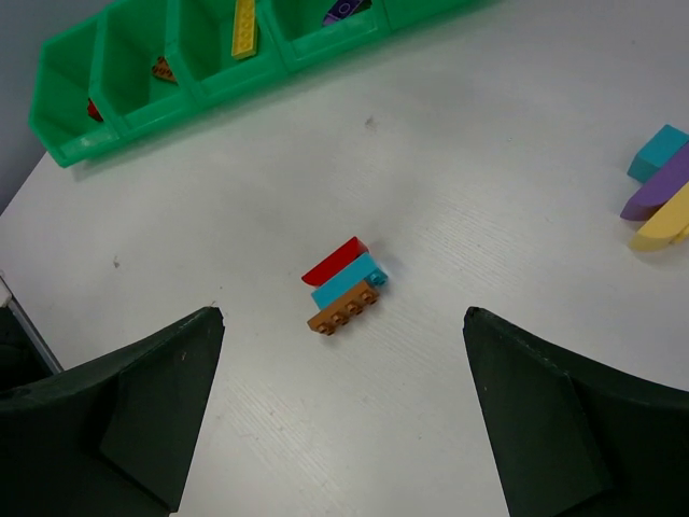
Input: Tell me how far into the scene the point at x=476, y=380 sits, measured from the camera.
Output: Relative to the camera, the point at x=476, y=380 sits at a depth of 13 cm.
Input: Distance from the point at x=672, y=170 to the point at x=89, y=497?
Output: A straight line from the point at x=89, y=497 to the point at x=672, y=170 would be 37 cm long.
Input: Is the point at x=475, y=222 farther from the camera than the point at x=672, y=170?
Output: Yes.
